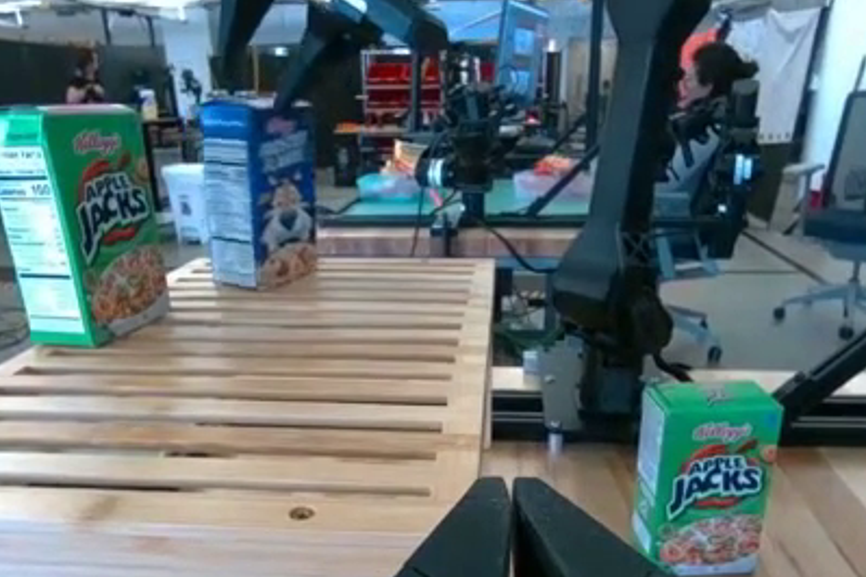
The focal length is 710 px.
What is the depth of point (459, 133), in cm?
161.2
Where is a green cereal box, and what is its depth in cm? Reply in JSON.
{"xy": [81, 220], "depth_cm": 36.4}
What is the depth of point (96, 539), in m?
0.23
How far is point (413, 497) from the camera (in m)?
0.24
